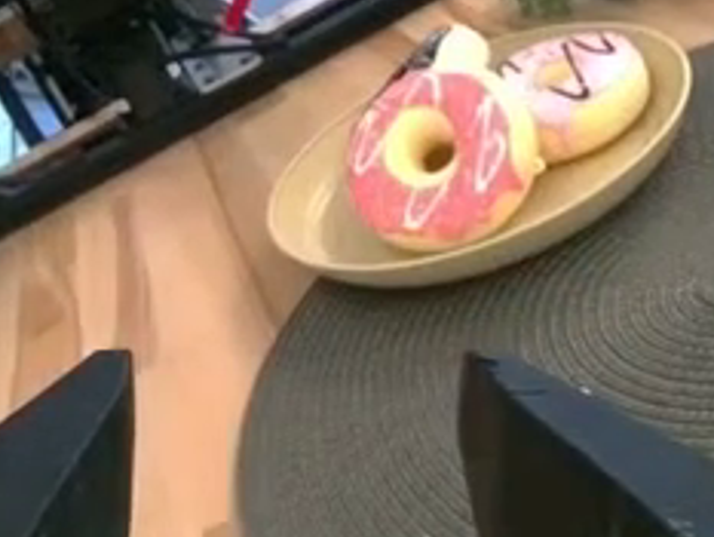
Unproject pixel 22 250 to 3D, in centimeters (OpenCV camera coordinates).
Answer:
(-23.2, -1.3, 66.5)

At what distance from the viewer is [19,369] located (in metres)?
0.515

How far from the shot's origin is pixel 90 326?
522mm

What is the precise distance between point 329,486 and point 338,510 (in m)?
0.013

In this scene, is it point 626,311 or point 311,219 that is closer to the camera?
point 626,311

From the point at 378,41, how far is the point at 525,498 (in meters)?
0.632

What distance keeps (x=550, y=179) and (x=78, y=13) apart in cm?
37.5

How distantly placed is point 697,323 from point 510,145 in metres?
0.111

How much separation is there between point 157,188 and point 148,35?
126mm

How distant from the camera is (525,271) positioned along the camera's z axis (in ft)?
1.328

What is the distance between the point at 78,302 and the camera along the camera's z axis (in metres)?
0.555

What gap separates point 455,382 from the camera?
0.364m

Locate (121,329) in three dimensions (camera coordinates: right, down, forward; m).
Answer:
(-0.123, 0.032, 0.505)

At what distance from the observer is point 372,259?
442 mm

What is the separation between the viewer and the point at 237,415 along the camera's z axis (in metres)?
0.402

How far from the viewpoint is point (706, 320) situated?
34.1 cm

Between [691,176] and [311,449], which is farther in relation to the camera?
[691,176]

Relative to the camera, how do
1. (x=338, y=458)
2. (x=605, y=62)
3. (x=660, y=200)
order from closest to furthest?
(x=338, y=458), (x=660, y=200), (x=605, y=62)

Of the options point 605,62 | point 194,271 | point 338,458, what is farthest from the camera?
point 194,271

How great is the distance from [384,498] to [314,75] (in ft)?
1.396

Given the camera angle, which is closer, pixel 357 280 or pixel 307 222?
pixel 357 280

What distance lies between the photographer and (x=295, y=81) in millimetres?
705

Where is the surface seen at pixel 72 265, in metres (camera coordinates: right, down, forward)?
(-0.178, -0.002, 0.602)
